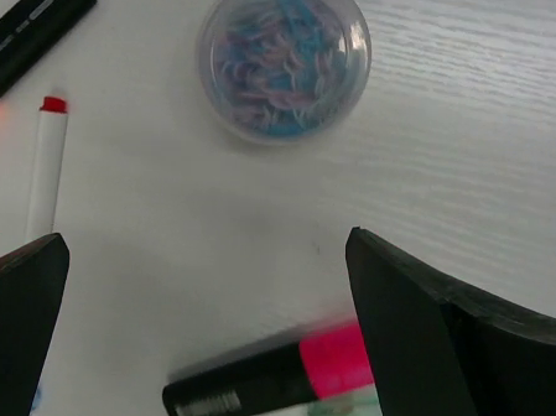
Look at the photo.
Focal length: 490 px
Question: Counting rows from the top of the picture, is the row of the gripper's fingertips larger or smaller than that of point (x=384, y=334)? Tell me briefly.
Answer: The row number is smaller for the gripper's fingertips.

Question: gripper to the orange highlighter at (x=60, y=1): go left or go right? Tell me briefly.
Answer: It's left for the orange highlighter at (x=60, y=1).

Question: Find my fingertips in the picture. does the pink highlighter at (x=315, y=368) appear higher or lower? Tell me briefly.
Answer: The pink highlighter at (x=315, y=368) is lower in the picture.

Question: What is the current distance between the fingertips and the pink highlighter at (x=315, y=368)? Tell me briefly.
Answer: The fingertips are 97 mm from the pink highlighter at (x=315, y=368).

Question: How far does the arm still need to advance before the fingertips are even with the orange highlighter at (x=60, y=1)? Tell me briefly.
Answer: The orange highlighter at (x=60, y=1): 120 mm.

